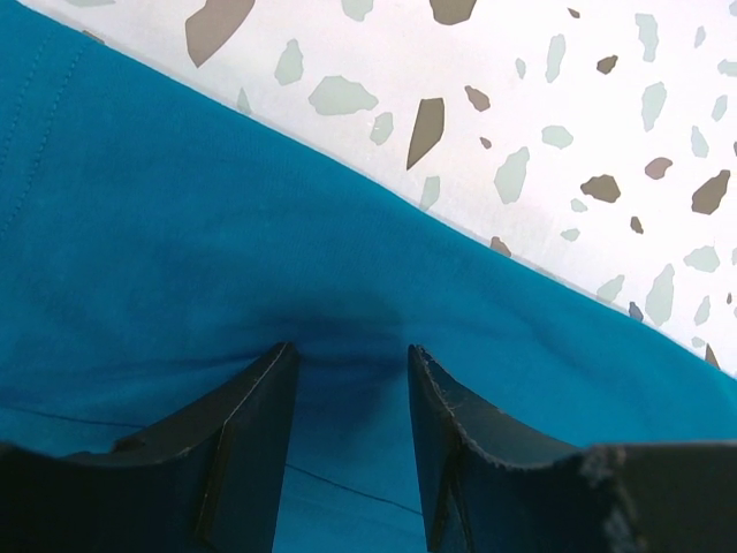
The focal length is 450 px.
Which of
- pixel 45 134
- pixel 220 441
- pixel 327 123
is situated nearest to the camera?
pixel 220 441

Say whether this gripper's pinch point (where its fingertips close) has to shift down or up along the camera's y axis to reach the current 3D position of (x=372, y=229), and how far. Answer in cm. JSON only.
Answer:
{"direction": "up", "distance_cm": 4.1}

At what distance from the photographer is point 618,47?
0.570 ft

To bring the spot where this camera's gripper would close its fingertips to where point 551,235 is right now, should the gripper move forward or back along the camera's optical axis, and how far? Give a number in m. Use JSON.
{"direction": "forward", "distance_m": 0.028}

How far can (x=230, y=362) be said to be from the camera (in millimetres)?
143

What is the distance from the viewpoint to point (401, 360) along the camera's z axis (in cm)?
16.0

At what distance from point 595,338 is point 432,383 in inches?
3.95

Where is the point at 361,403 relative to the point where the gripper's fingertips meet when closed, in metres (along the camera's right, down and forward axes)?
(0.003, 0.019, 0.009)

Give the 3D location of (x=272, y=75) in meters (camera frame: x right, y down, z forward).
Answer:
(-0.033, -0.065, 0.141)

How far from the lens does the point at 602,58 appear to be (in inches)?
6.78

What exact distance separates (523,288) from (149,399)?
5.14 inches

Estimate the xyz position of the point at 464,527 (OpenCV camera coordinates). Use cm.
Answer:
(1.3, 3.5, 6.3)

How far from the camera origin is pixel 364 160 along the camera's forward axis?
0.152 meters

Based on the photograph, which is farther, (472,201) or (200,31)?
(472,201)

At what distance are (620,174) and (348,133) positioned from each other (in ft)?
0.371

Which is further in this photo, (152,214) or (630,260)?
(630,260)

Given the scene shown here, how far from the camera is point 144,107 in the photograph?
12.5 cm

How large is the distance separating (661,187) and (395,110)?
0.395ft

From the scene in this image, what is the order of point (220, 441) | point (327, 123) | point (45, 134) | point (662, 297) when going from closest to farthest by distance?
point (220, 441)
point (45, 134)
point (327, 123)
point (662, 297)

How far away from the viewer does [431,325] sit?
15.9 centimetres

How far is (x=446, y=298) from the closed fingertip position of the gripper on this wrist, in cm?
3.8

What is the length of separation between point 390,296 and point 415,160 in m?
0.048

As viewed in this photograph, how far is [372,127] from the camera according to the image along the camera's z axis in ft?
0.498

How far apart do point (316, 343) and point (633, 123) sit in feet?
0.503

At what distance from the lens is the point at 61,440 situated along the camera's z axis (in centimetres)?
13.3

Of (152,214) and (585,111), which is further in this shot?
(585,111)

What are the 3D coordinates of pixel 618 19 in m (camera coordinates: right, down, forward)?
(0.094, -0.101, 0.172)
